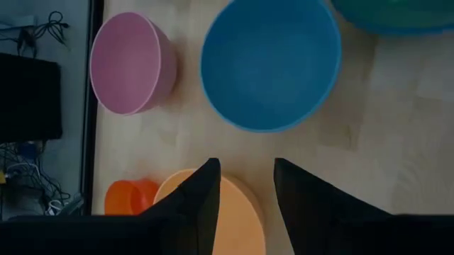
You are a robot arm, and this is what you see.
Check: the blue bowl at (x=270, y=64) lies to the left of the end effector?
A) Yes B) No
B
how much do i slide the jaws over and up or down so they're lined up on the pink bowl at (x=133, y=60)
A) 0.17 meters left and 0.03 meters down B) 0.17 meters right and 0.03 meters down C) 0.17 meters right and 0.03 meters up D) 0.17 meters left and 0.03 meters up
D
Approach-axis distance from fingertips to the pink bowl at (x=133, y=60), please.
A) 0.18 meters B) 0.30 meters C) 0.50 meters
B
how far in front of the tool tip is the blue bowl at (x=270, y=64), along the approach
A) 0.20 meters B) 0.32 meters
A
